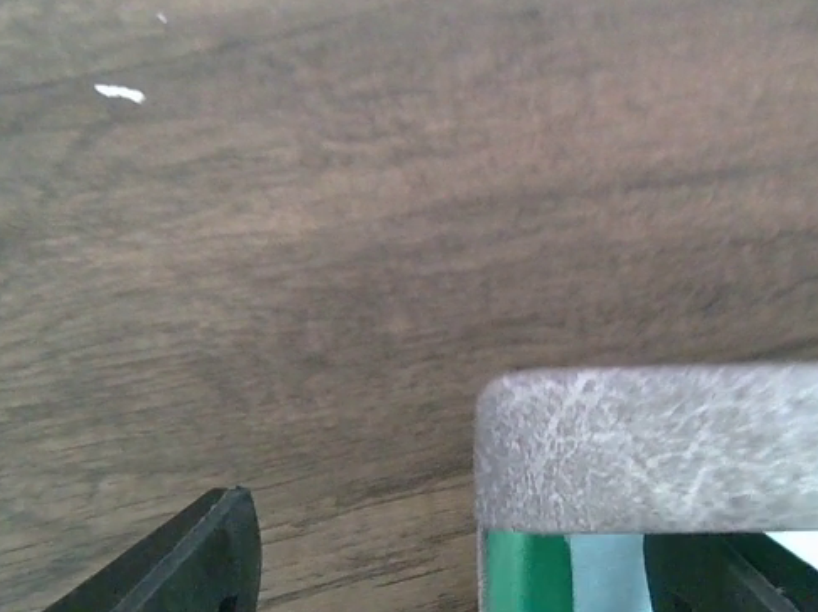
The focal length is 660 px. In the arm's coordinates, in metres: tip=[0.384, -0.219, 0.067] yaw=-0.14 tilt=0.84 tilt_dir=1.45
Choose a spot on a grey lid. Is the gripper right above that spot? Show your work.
Grey lid: at (758, 446)
Going straight down, the gripper lands at: (460, 540)
Error right in the picture ≈ 0.032 m
Error up in the picture ≈ 0.005 m
Picture right, in the arm's axes = (cos(yaw), sin(yaw)) = (cos(-0.14), sin(-0.14)) = (0.990, -0.140)
Picture up, in the arm's axes = (-sin(yaw), cos(yaw)) = (0.140, 0.990)
Move = error right * picture right + error up * picture up = 0.032 * (0.990, -0.140) + 0.005 * (0.140, 0.990) = (0.032, 0.000) m
Target = tip + move = (0.384, -0.219) + (0.032, 0.000) = (0.416, -0.219) m
Distance to move = sqrt(0.032^2 + 0.000^2) = 0.032 m
Lined up (within 0.02 m)? 0.032 >= 0.02, so no
